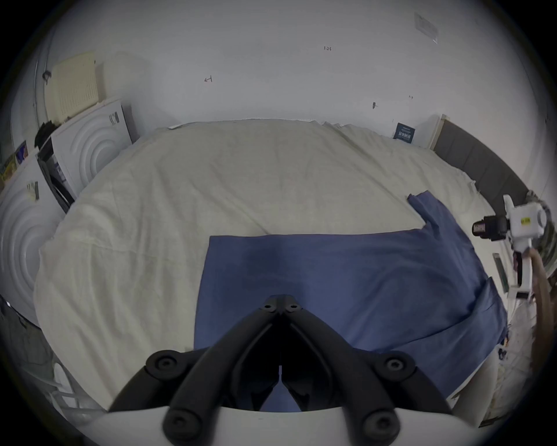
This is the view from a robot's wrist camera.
Of the point at (x=196, y=236) and the point at (x=335, y=274), nearest the camera position is the point at (x=335, y=274).
Seen from the camera, the point at (x=346, y=268) lies at a depth of 218 mm.
Looking at the point at (x=265, y=211) and the point at (x=203, y=300), what sits nearer the lens is the point at (x=203, y=300).
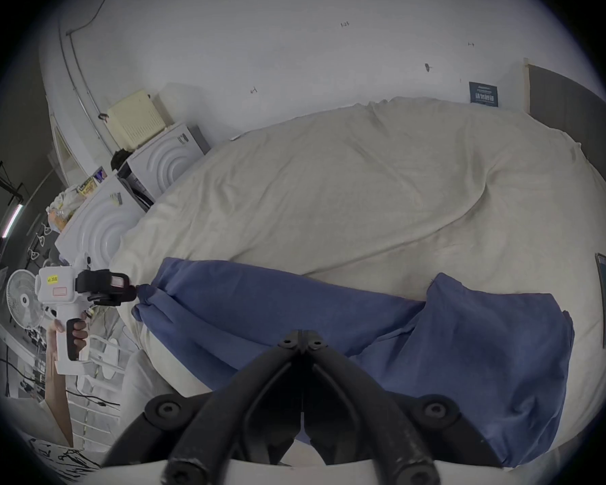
Of the point at (x=178, y=261) and the point at (x=356, y=124), nearest the camera position is the point at (x=178, y=261).
Seen from the camera, the point at (x=387, y=360) lies at a depth of 123 mm.
Looking at the point at (x=369, y=282) and the point at (x=196, y=232), what sits nearer the lens is the point at (x=369, y=282).
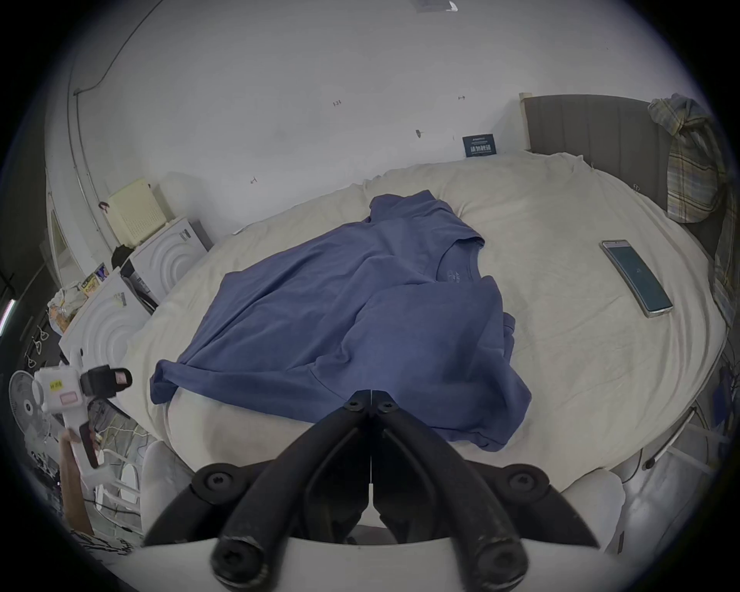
Of the point at (x=556, y=232) and the point at (x=287, y=419), nearest the camera position is the point at (x=287, y=419).
Seen from the camera, the point at (x=374, y=266) lies at a depth of 327 mm.
Looking at the point at (x=281, y=230) and the point at (x=495, y=382), what sits nearer the lens is the point at (x=495, y=382).
